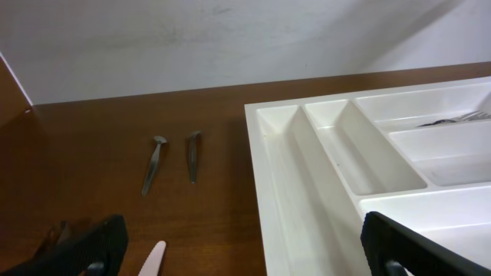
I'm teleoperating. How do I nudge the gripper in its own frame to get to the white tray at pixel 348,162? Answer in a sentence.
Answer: The fingertips will meet the white tray at pixel 348,162 after a gripper-frame move of 0.147 metres to the right, 0.116 metres down and 0.237 metres forward.
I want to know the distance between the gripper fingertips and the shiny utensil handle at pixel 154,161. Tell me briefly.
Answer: approx 0.333 metres
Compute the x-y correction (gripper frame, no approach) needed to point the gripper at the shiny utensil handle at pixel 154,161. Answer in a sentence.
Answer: It's 0.146 metres to the left and 0.134 metres down in the gripper's frame.
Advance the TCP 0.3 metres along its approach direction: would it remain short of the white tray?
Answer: no
